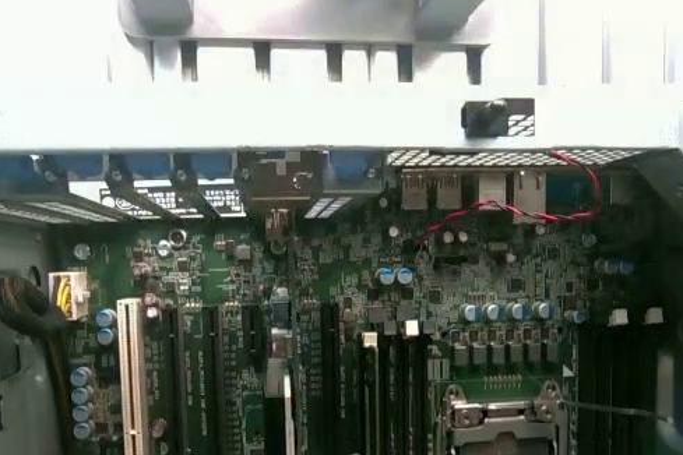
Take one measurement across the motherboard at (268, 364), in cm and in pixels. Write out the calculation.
True size ~ 26.9 cm
Endpoints: (72, 373), (575, 351)
Apparent size = sqrt((575 - 72)**2 + (373 - 351)**2) = 503 px
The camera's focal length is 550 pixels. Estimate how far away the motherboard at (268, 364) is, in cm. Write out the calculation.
Depth = focal length * true size / apparent size = 550 * 26.9 / 503 = 29.4 cm
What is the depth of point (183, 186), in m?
0.18
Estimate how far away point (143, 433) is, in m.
0.28
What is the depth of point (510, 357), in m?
0.29
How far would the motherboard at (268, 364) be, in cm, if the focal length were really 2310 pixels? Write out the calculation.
Depth = focal length * true size / apparent size = 2310 * 26.9 / 503 = 123.5 cm
